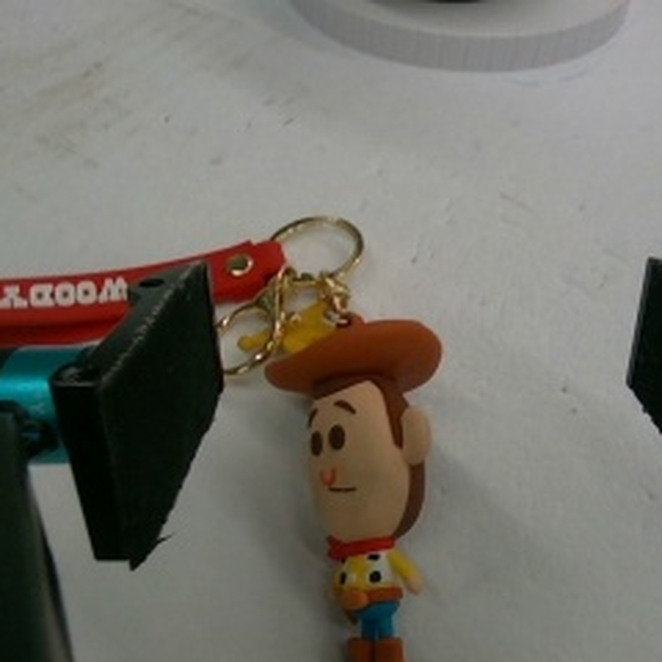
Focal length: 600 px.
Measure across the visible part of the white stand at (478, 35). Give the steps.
Actual size ≈ 12.5 cm
Edge pixels: (329, 35), (613, 35)
Apparent size = 613 − 329 = 284 px
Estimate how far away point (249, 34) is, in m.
0.256
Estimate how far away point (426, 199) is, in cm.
19.7
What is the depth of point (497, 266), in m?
0.181
